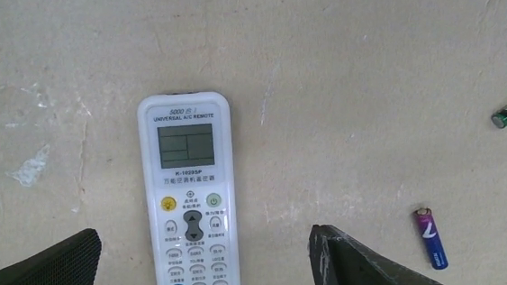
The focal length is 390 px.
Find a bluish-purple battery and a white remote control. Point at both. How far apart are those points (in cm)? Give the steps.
Bluish-purple battery: at (427, 226), depth ≈ 24.6 cm
White remote control: at (185, 133), depth ≈ 20.6 cm
Offset in the image plane ≈ 16.0 cm
Depth offset = 24.6 - 20.6 = 4.0 cm
Straight-line distance = √(offset in the image plane² + depth offset²) = √(16.0² + 4.0²) = 16.5 cm
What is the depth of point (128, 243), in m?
0.242
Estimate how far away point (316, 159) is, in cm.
23.9
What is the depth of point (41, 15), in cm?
20.8
